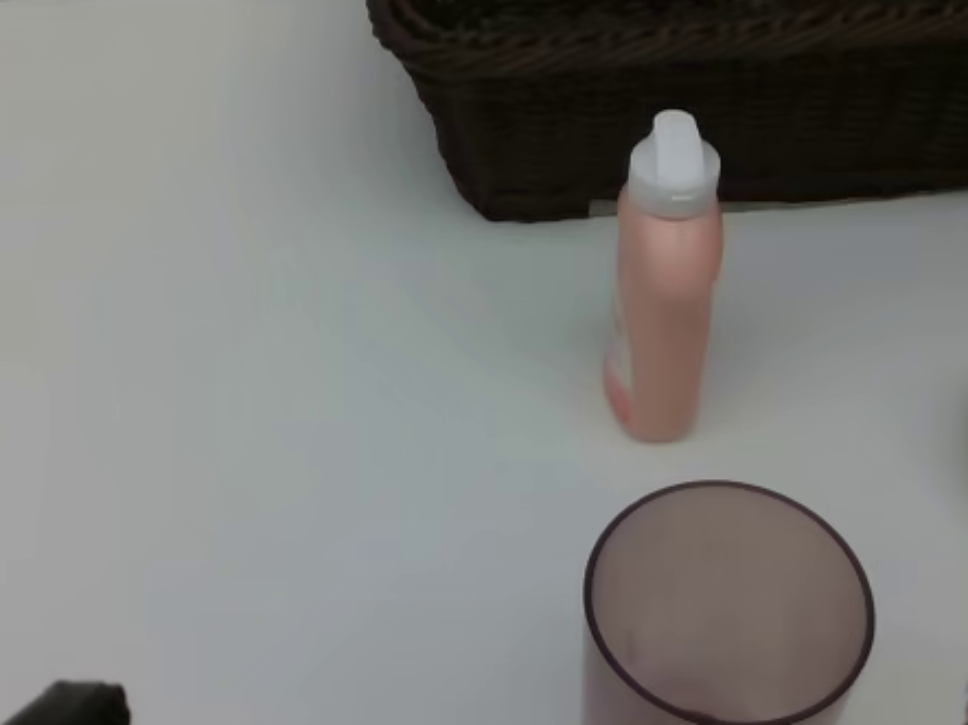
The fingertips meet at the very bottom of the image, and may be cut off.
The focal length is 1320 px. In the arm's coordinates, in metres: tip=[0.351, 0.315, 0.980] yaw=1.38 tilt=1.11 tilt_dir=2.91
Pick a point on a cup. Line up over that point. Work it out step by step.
Cup: pixel (728, 603)
Going straight down, the gripper lands: below the picture
Error right in the picture ≈ 0.074 m
Error up in the picture ≈ 0.138 m
Picture right, in the arm's axes = (cos(yaw), sin(yaw)) = (cos(1.38), sin(1.38)) = (0.190, 0.982)
Picture up, in the arm's axes = (-sin(yaw), cos(yaw)) = (-0.982, 0.190)
Move = error right · picture right + error up · picture up = 0.074 · (0.190, 0.982) + 0.138 · (-0.982, 0.190) = (-0.121, 0.099) m
Goal = tip + move = (0.351, 0.315) + (-0.121, 0.099) = (0.230, 0.414) m
Length of the move = √((-0.121)² + 0.099²) = 0.156 m
Already lined up (within 0.02 m)? 0.156 ≥ 0.02, so no
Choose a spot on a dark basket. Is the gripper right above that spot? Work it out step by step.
Dark basket: pixel (870, 25)
Going straight down, the gripper lands: below the picture
Error right in the picture ≈ 0.138 m
Error up in the picture ≈ 0.341 m
Picture right, in the arm's axes = (cos(yaw), sin(yaw)) = (cos(1.38), sin(1.38)) = (0.190, 0.982)
Picture up, in the arm's axes = (-sin(yaw), cos(yaw)) = (-0.982, 0.190)
Move = error right · picture right + error up · picture up = 0.138 · (0.190, 0.982) + 0.341 · (-0.982, 0.190) = (-0.309, 0.200) m
Goal = tip + move = (0.351, 0.315) + (-0.309, 0.200) = (0.042, 0.515) m
Length of the move = √((-0.309)² + 0.200²) = 0.368 m
Lined up (within 0.02 m)? 0.368 ≥ 0.02, so no
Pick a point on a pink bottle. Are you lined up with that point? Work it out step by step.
Pink bottle: pixel (669, 211)
Going straight down, the gripper lands: below the picture
Error right in the picture ≈ 0.061 m
Error up in the picture ≈ 0.249 m
Picture right, in the arm's axes = (cos(yaw), sin(yaw)) = (cos(1.38), sin(1.38)) = (0.190, 0.982)
Picture up, in the arm's axes = (-sin(yaw), cos(yaw)) = (-0.982, 0.190)
Move = error right · picture right + error up · picture up = 0.061 · (0.190, 0.982) + 0.249 · (-0.982, 0.190) = (-0.233, 0.107) m
Goal = tip + move = (0.351, 0.315) + (-0.233, 0.107) = (0.118, 0.422) m
Length of the move = √((-0.233)² + 0.107²) = 0.256 m
Lined up (within 0.02 m)? 0.256 ≥ 0.02, so no
